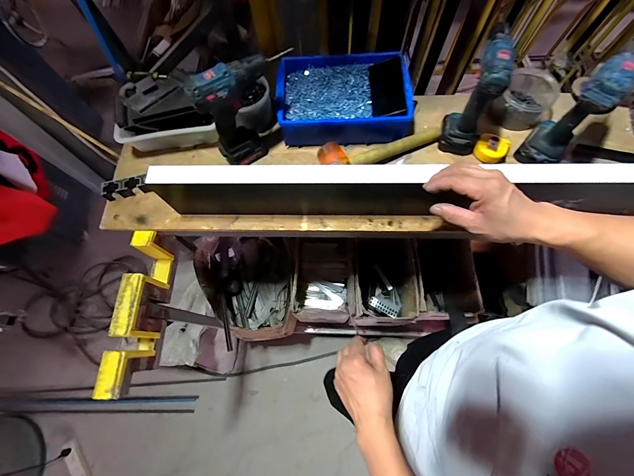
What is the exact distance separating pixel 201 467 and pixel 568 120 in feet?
5.531

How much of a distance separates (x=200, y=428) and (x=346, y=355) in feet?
3.883

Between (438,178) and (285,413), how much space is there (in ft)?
4.256

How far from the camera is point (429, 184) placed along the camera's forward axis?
43.1 centimetres

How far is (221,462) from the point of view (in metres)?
1.270

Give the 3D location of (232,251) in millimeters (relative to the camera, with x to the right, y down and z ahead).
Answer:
(-335, 52, 1161)

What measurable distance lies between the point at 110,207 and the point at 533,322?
808 mm

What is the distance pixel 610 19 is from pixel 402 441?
2.050 metres

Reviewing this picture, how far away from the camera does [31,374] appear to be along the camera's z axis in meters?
1.418

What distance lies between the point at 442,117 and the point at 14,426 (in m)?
2.087

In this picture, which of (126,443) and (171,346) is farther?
(126,443)

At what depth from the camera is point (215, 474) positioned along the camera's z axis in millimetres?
1249

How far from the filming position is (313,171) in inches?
20.24

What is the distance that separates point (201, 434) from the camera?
50.47 inches

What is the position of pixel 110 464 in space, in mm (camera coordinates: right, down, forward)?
(-922, 1014, 1303)

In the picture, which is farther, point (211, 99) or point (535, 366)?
point (211, 99)

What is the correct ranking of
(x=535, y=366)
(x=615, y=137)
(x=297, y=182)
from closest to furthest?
(x=535, y=366), (x=297, y=182), (x=615, y=137)

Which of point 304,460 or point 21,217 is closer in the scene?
point 21,217

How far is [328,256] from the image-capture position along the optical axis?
1188mm

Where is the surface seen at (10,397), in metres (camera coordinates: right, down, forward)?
(-1.472, 0.764, 1.399)

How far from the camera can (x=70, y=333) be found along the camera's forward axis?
1.468 m

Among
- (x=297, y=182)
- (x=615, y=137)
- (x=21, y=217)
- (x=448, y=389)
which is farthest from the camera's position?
(x=21, y=217)

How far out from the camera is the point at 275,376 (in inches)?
53.78
